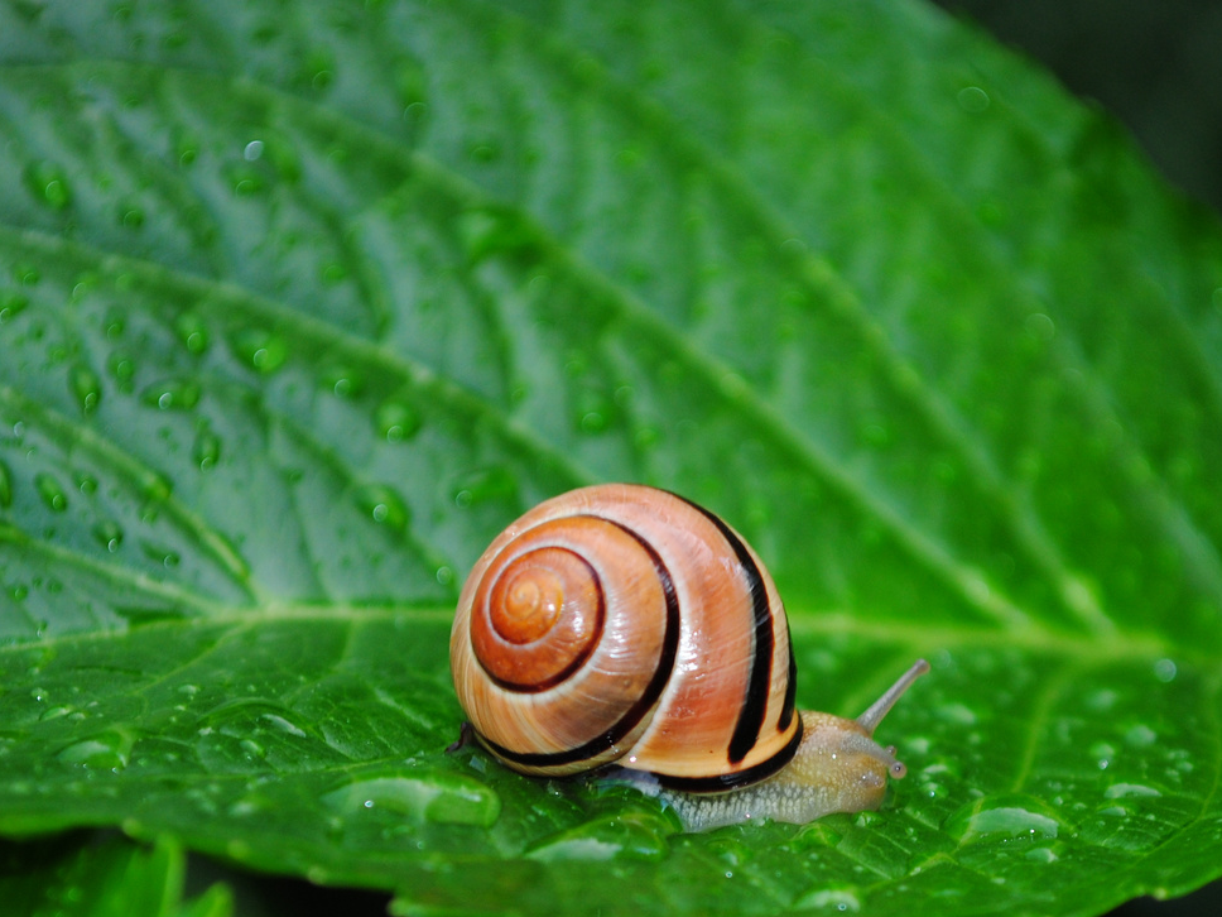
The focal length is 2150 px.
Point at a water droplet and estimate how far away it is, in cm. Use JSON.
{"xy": [418, 801], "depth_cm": 12.2}
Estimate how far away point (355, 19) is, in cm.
14.4
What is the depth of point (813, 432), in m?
0.15
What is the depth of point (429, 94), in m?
0.14
